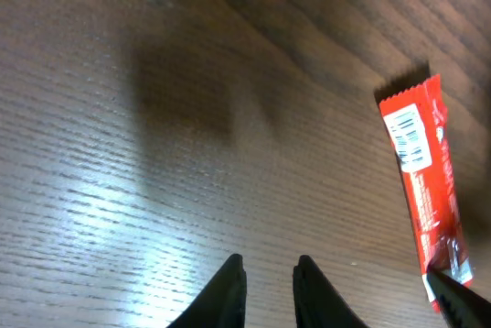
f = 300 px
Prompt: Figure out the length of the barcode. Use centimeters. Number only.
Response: 3.4

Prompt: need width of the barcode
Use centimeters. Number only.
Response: 1.6

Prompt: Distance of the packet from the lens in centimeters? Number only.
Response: 14.7

